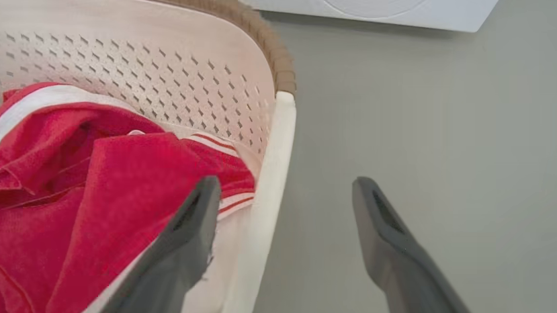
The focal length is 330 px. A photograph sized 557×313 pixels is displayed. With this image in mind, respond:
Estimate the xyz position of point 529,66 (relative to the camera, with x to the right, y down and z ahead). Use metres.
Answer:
(0.231, -0.082, 0.294)

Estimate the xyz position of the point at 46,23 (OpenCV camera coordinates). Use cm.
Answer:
(-15.1, -8.6, 20.6)

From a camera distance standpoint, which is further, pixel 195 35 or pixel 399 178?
pixel 399 178

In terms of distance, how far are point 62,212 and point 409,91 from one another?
0.280 m

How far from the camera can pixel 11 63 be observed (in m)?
0.234

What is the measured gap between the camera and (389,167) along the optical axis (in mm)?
276

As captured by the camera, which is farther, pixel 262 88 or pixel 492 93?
pixel 492 93

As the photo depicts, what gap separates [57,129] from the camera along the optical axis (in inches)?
7.89

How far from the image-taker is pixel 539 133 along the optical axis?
0.276 metres

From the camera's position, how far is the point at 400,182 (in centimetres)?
27.2

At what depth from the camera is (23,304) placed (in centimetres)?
18.5

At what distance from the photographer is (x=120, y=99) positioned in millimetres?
256

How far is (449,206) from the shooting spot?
0.860ft

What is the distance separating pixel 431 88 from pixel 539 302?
180 mm

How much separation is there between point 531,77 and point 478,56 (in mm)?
49

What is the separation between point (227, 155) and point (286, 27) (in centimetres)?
15.2

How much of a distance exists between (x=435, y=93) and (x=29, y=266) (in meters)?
0.323

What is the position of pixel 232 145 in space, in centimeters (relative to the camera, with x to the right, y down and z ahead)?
(-3.6, -0.8, 25.5)

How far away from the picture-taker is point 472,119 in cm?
28.4

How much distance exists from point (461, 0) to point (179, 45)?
20.8 centimetres
